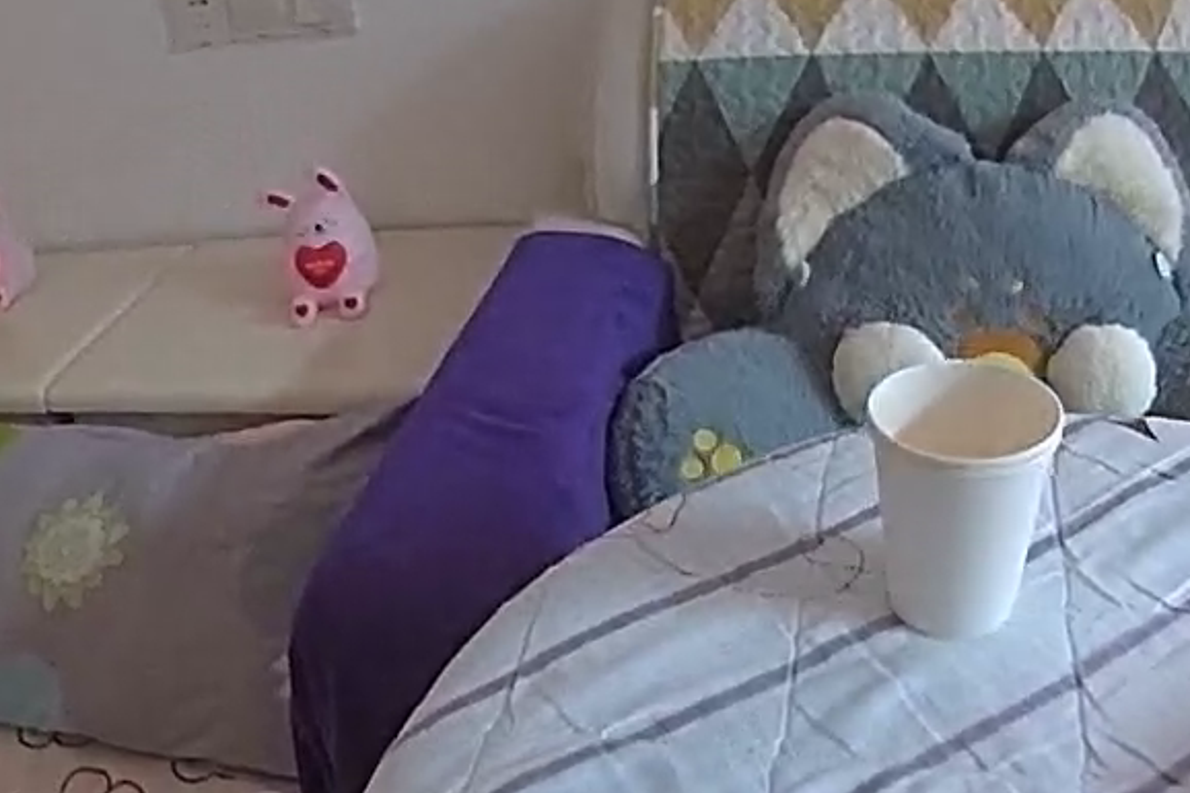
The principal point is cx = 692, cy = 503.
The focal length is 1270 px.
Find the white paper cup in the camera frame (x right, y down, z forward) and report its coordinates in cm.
(11.2, -2.4, 49.0)
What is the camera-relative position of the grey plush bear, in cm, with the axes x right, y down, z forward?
(19.3, -19.3, 105.6)
